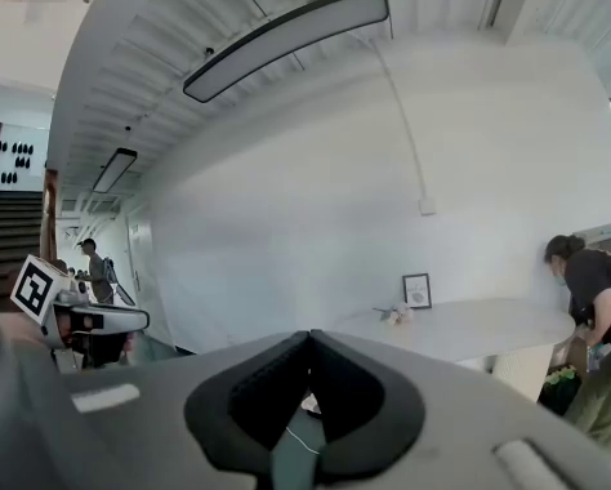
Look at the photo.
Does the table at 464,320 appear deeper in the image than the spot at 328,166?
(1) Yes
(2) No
(2)
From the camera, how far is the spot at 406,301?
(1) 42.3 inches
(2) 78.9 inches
(1)
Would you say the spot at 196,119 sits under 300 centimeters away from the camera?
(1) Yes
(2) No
(1)
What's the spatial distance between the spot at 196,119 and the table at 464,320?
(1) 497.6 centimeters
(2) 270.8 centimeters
(2)
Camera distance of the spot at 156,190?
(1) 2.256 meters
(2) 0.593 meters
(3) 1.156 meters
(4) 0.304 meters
(1)
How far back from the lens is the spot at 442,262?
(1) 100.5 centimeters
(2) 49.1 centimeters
(1)
